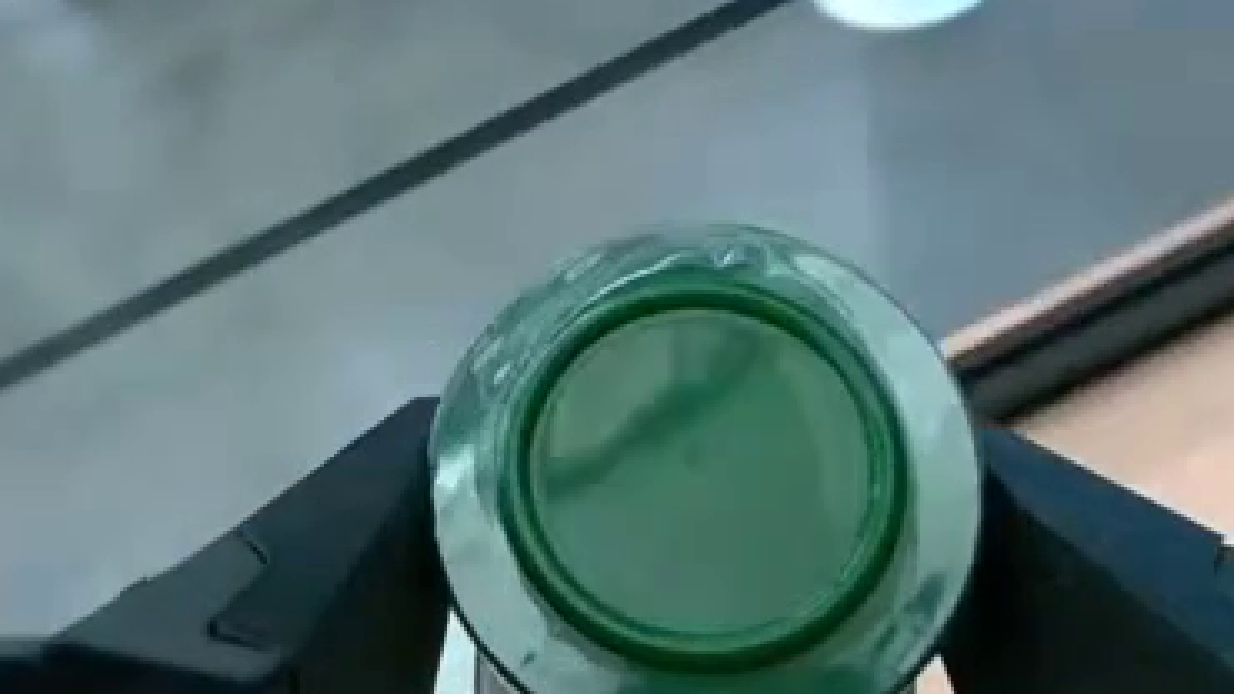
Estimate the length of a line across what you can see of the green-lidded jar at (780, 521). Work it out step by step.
Physical span ~ 4.3 cm
Endpoints: (431, 488), (979, 540)
Span in the image = sqrt((979 - 431)**2 + (540 - 488)**2) = 550 px
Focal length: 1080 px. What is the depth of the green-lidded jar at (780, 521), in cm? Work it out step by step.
Depth = focal length * physical span / span in the image = 1080 * 4.3 / 550 = 8.4 cm
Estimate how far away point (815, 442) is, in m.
0.086
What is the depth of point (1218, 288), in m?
0.320
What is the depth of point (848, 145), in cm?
156.6
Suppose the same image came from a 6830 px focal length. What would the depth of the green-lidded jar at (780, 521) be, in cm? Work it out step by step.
Depth = focal length * physical span / span in the image = 6830 * 4.3 / 550 = 53.4 cm
